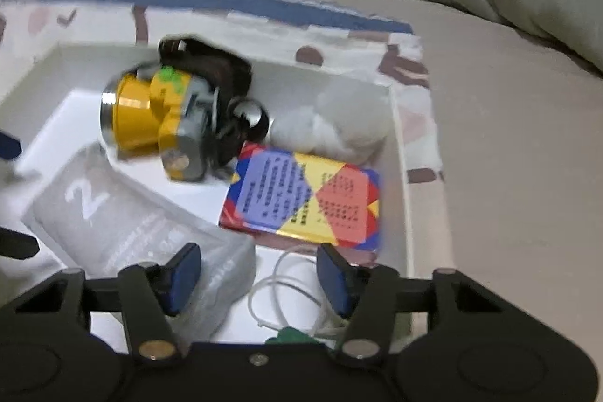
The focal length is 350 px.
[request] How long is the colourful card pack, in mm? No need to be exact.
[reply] 88
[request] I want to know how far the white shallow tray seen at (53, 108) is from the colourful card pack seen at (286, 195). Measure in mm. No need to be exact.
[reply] 210
